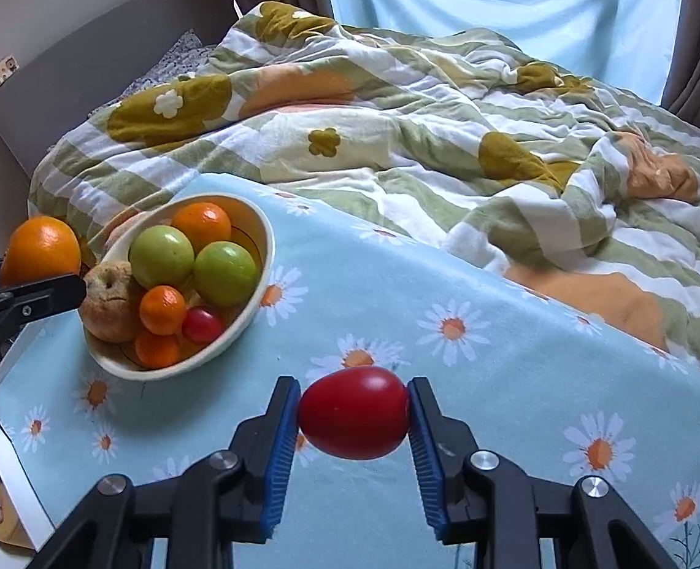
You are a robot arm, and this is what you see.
Input: Is the worktop near (502, 367) nearer to the point the photo was taken from than the red tomato near (353, 414)? (yes/no)
Output: no
Input: From where this photo was taken, how far away is the flowered duvet near (410, 134)? Report lengths in centimetres.
Output: 67.0cm
Input: How much farther from the camera is pixel (318, 293) than pixel (129, 515)? Report lengths in centimetres.
Output: 25.5cm
Input: Could you estimate how far pixel (167, 3) is from the camera? Report lengths in centimetres.
Output: 99.9cm
Input: Under 70cm from the camera, pixel (672, 311)? (yes/no)
Output: yes
